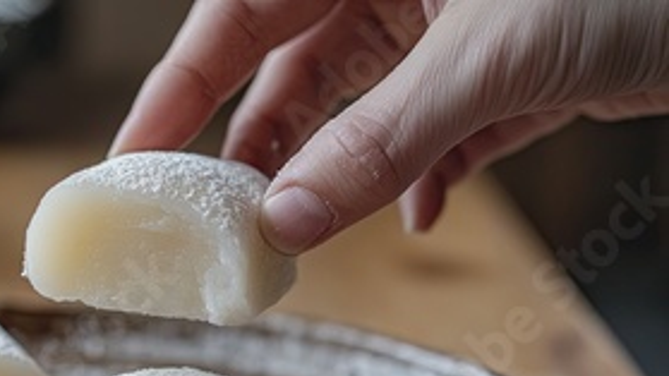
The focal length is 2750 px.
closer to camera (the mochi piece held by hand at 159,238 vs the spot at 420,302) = mochi piece held by hand at 159,238
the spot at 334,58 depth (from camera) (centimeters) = 74
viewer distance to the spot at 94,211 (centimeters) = 62
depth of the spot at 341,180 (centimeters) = 59
